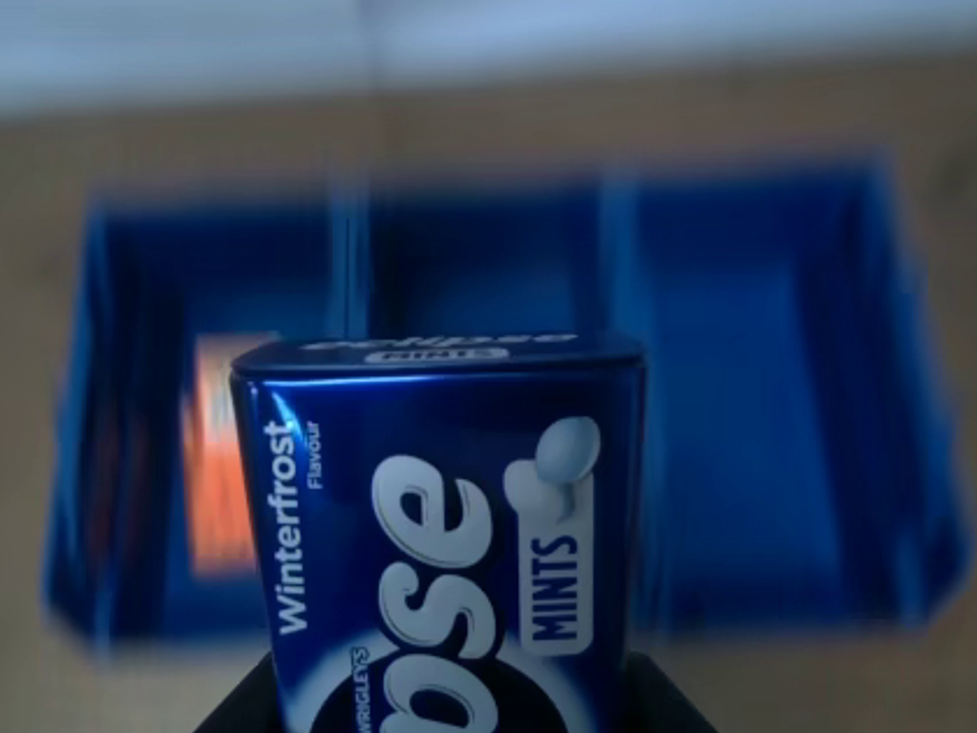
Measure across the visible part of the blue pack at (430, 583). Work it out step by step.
True size ~ 3.4 cm
Endpoints: (264, 585), (626, 581)
Size in the image = sqrt((626 - 264)**2 + (585 - 581)**2) = 362 px
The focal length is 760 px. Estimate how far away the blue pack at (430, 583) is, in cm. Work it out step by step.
Depth = focal length * true size / size in the image = 760 * 3.4 / 362 = 7.1 cm
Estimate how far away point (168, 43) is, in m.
0.392
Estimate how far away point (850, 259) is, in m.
0.295
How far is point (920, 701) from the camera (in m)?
0.304
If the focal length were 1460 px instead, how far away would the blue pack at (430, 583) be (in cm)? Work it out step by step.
Depth = focal length * true size / size in the image = 1460 * 3.4 / 362 = 13.7 cm
